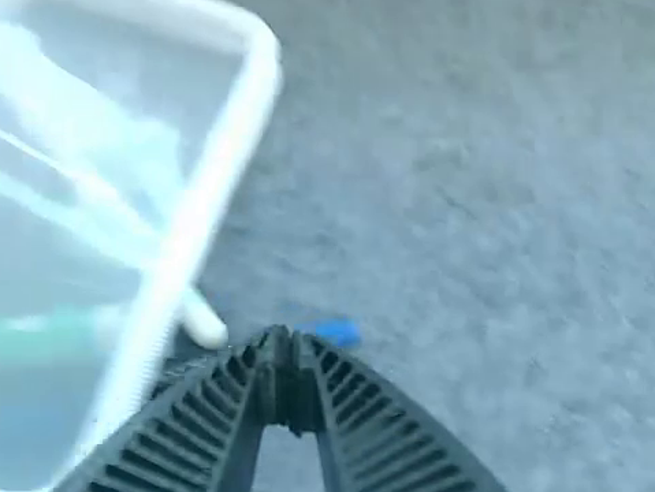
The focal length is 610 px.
the spot at x=635, y=269 depth (from camera) (cm) = 23.1
depth at the pouch located at x=58, y=211 (cm) = 24.5
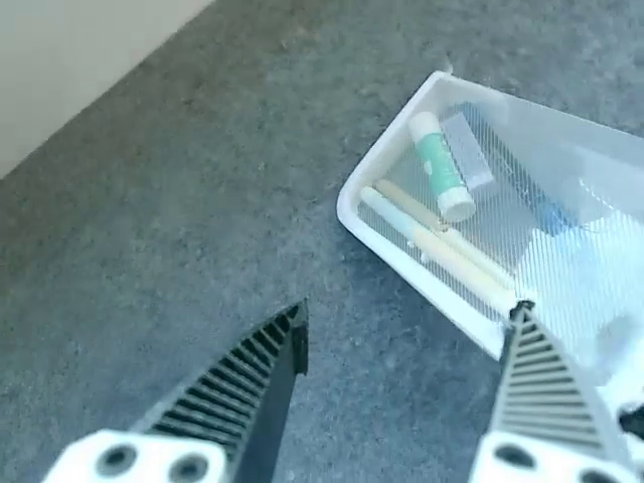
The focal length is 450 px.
the grey eraser located at x=465, y=151 depth (from camera) (cm) = 28.3
depth at the spot at x=433, y=405 (cm) = 27.7
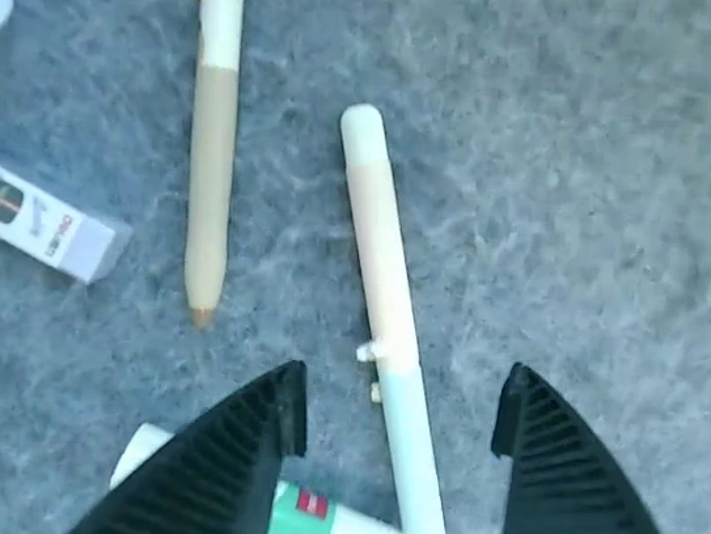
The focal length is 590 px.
the white-and-beige pen located at x=385, y=320 depth (from camera) (cm) = 16.1
depth at the spot at x=199, y=386 (cm) = 17.0
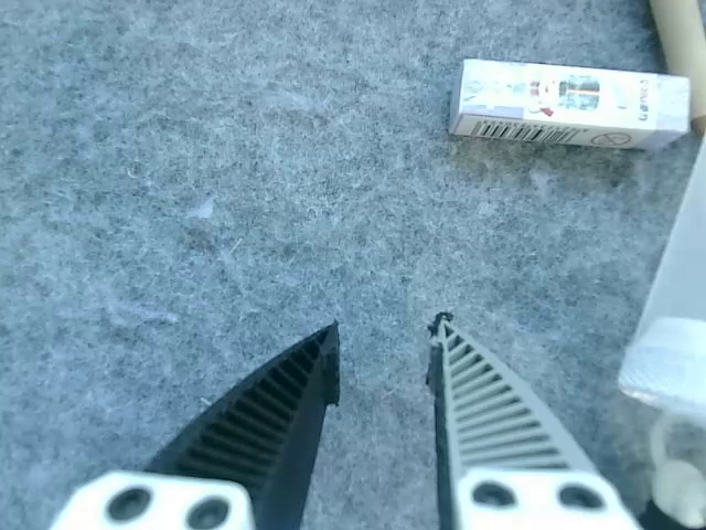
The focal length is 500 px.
the eraser box located at x=567, y=102 depth (from camera) (cm) = 15.3
depth at the spot at x=191, y=379 (cm) = 15.7
